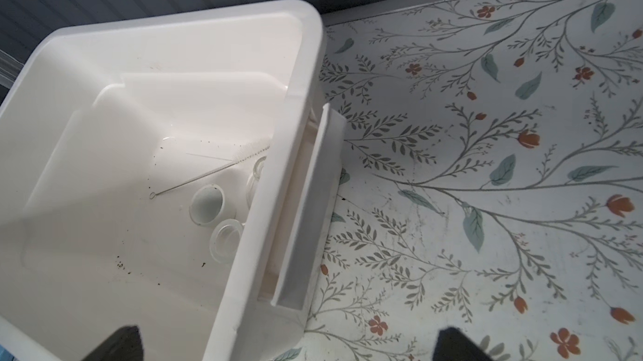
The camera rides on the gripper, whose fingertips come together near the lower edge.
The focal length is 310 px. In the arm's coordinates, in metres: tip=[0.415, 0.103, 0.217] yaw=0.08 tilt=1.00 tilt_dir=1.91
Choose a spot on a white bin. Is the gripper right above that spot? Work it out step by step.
White bin: at (61, 258)
Where the gripper would land: (374, 340)
Gap right in the picture ≈ -0.305 m
Gap up in the picture ≈ 0.076 m
Picture right, in the arm's axes = (cos(yaw), sin(yaw)) = (cos(0.08), sin(0.08)) = (0.997, 0.080)
Picture up, in the arm's axes = (-sin(yaw), cos(yaw)) = (-0.080, 0.997)
Move = gap right * picture right + gap up * picture up = -0.305 * (0.997, 0.080) + 0.076 * (-0.080, 0.997) = (-0.310, 0.051) m
New position = tip + move = (0.415, 0.103) + (-0.310, 0.051) = (0.105, 0.154) m
Distance to move = sqrt((-0.310)^2 + 0.051^2) = 0.314 m
Lined up (within 0.02 m)? 0.314 >= 0.02, so no
